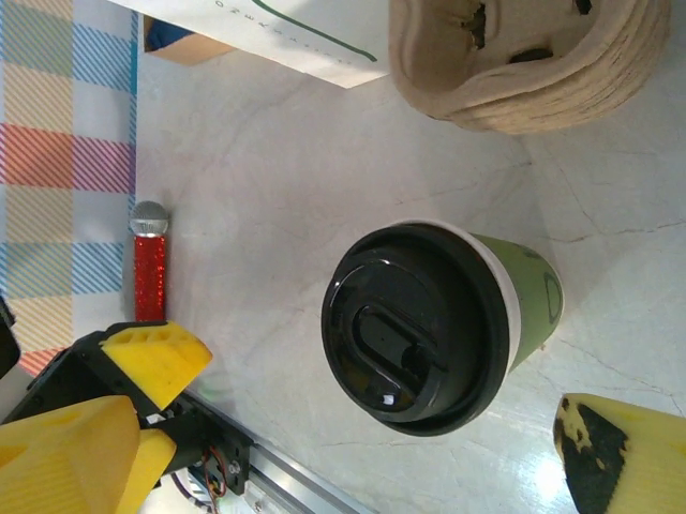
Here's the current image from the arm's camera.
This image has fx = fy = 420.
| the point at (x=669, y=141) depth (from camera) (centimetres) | 20.7 |
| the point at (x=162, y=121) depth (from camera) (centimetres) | 60.9 |
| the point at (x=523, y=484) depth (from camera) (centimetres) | 26.1 |
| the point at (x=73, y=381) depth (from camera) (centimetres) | 24.4 |
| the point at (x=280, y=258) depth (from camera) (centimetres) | 42.5 |
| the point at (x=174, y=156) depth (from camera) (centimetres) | 58.7 |
